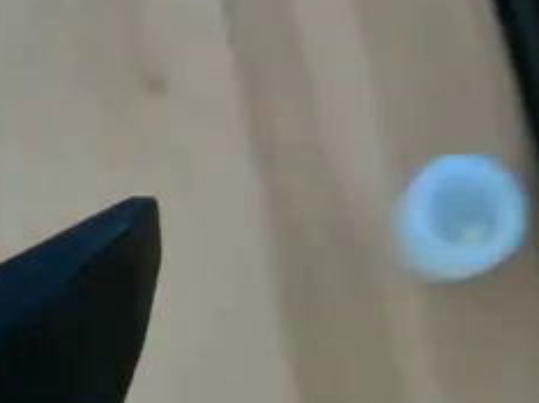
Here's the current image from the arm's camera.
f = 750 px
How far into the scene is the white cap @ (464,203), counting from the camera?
About 20.2 centimetres.
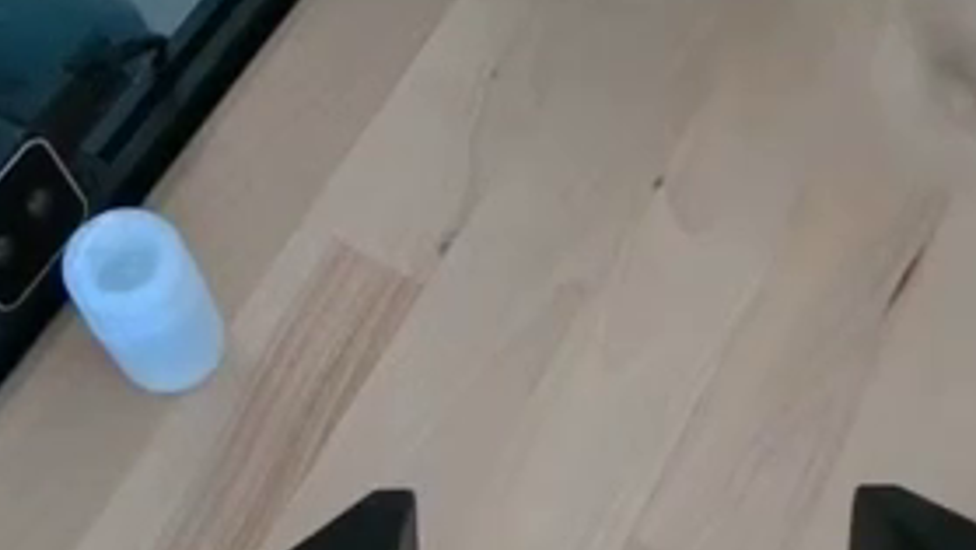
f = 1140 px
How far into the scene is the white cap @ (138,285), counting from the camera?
About 31.0 centimetres.
